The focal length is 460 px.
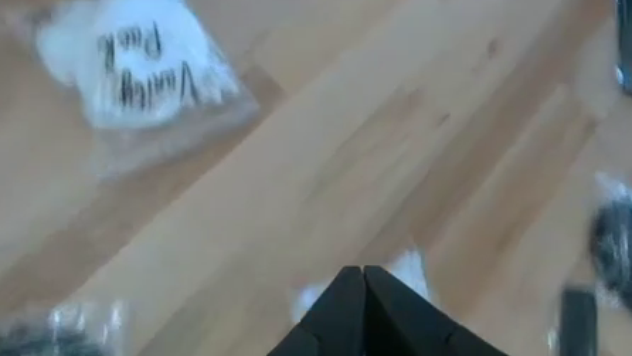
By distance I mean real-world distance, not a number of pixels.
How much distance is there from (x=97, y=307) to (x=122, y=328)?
0.017m

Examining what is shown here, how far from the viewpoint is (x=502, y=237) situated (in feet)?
0.998

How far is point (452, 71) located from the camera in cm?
33.4

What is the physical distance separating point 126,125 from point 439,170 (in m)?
0.194

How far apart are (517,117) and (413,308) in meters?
0.297

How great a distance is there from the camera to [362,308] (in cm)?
8.0

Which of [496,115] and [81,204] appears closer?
[81,204]

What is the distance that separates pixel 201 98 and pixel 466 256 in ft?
0.627

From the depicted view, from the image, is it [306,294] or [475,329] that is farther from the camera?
[475,329]

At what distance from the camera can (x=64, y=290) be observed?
0.228 m

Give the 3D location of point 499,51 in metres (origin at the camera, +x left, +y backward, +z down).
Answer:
(-0.139, -0.351, -0.095)

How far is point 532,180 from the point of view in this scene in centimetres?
32.4

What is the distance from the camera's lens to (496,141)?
1.070 feet

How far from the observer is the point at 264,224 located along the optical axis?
264 millimetres

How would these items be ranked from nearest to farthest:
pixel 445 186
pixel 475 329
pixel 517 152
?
pixel 475 329 → pixel 445 186 → pixel 517 152

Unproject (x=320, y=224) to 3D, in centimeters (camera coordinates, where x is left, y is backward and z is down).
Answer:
(-0.3, -27.3, 2.8)

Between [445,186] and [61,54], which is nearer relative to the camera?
[61,54]

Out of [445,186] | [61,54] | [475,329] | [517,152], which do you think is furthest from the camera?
[517,152]

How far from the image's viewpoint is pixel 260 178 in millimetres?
272

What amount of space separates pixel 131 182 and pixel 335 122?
5.00 inches

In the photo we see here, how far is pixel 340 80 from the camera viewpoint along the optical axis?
12.05 inches

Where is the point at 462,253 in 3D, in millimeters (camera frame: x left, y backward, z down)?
(-95, -293, 49)

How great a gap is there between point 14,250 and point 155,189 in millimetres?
73
